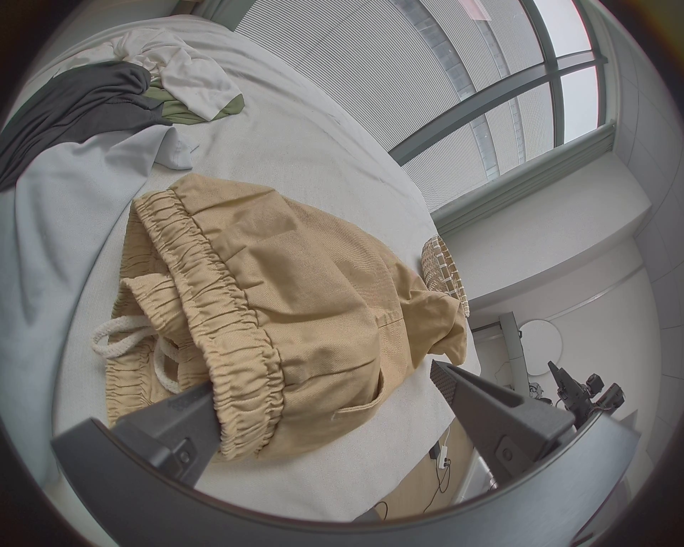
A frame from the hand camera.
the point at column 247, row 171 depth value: 20.6 centimeters
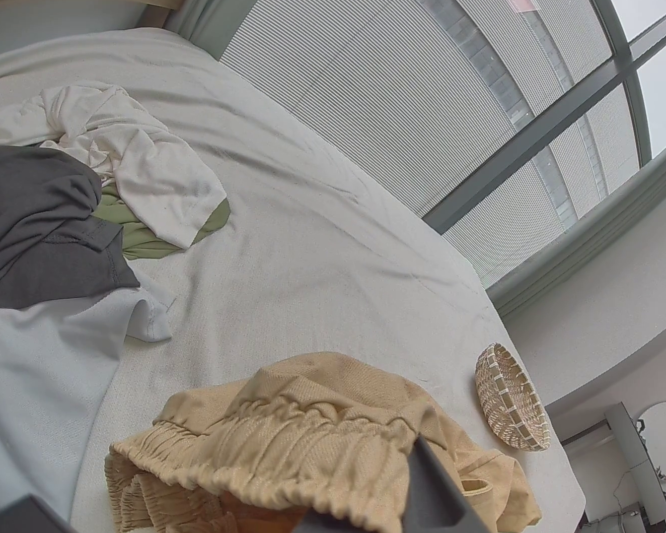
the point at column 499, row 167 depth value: 117.1 centimeters
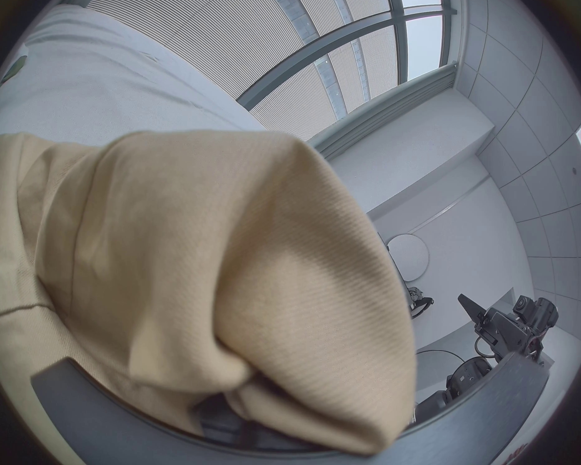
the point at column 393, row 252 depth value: 201.2 centimeters
